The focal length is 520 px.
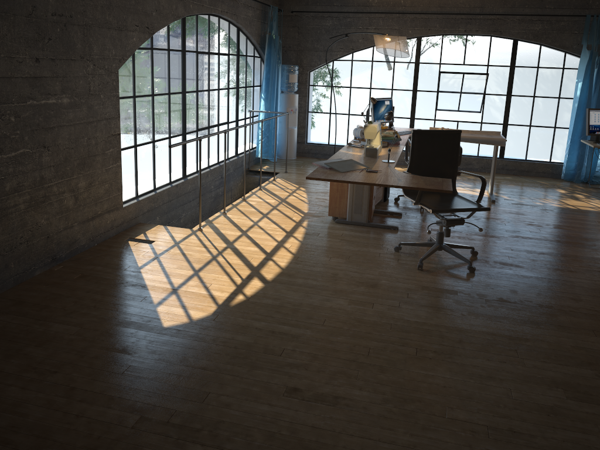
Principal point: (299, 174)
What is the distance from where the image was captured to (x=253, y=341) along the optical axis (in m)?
2.81

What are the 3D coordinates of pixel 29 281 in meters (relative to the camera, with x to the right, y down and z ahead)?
(-1.80, 0.71, 3.44)

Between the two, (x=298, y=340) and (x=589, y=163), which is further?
(x=589, y=163)

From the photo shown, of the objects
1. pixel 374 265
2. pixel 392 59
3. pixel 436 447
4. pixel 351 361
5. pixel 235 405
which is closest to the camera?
pixel 436 447

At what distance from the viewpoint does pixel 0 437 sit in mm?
2033

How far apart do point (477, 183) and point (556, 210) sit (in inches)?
53.3

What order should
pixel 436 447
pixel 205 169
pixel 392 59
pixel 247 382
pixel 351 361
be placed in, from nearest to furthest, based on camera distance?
pixel 436 447 < pixel 247 382 < pixel 351 361 < pixel 205 169 < pixel 392 59

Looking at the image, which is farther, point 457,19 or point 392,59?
point 392,59

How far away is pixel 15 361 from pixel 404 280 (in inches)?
95.9

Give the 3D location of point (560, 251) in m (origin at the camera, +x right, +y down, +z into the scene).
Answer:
(2.24, 0.66, 4.45)

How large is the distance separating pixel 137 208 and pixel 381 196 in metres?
2.60

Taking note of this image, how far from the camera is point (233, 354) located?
267cm

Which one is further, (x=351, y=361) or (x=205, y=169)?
(x=205, y=169)

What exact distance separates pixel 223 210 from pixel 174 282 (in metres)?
1.66

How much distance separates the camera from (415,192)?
4.24 metres

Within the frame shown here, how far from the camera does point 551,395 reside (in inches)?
96.2

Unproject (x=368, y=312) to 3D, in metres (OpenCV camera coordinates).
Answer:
(0.43, 0.85, 3.20)

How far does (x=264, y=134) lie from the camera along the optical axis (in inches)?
296

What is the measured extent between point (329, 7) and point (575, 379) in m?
6.53

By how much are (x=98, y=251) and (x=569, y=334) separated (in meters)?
3.32

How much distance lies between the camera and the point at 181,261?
389 centimetres

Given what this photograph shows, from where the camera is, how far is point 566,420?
2.27 m

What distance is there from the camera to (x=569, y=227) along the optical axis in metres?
5.15
